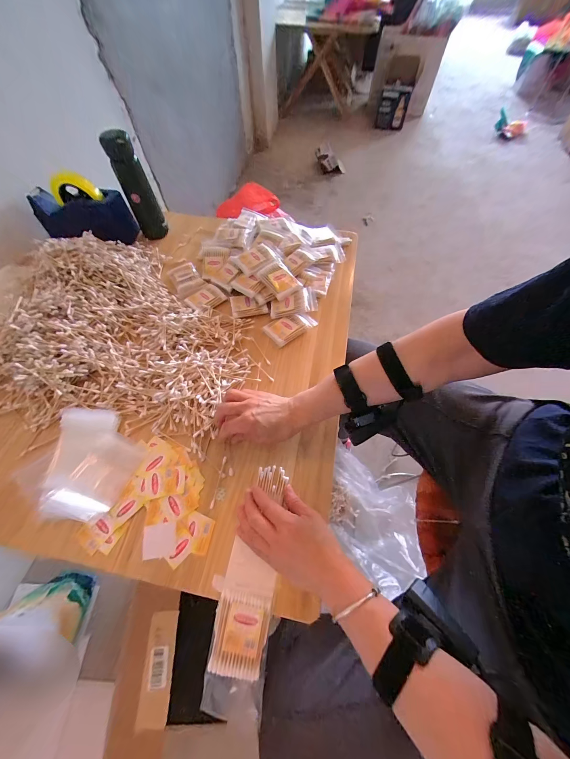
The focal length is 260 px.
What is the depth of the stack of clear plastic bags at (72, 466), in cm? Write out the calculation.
Edge pixels: (118, 416), (41, 516)
Physical size ≈ 19.5 cm
Size in the image = √((118 - 41)² + (516 - 416)²) = 126 px
Distance = focal length × physical size / size in the image = 260 × 19.5 / 126 = 40.2 cm
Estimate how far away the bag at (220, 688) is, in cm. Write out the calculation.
Edge pixels: (217, 606), (203, 712)
Physical size ≈ 12.8 cm
Size in the image = √((217 - 203)² + (712 - 606)²) = 107 px
Distance = focal length × physical size / size in the image = 260 × 12.8 / 107 = 31.1 cm
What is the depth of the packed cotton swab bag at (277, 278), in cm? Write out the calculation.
Edge pixels: (267, 264), (291, 294)
Physical size ≈ 8.2 cm
Size in the image = √((291 - 267)² + (294 - 264)²) = 38 px
Distance = focal length × physical size / size in the image = 260 × 8.2 / 38 = 56.1 cm
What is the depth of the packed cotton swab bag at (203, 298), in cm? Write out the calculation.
Edge pixels: (194, 308), (219, 288)
Physical size ≈ 7.2 cm
Size in the image = √((219 - 194)² + (308 - 288)²) = 32 px
Distance = focal length × physical size / size in the image = 260 × 7.2 / 32 = 58.5 cm
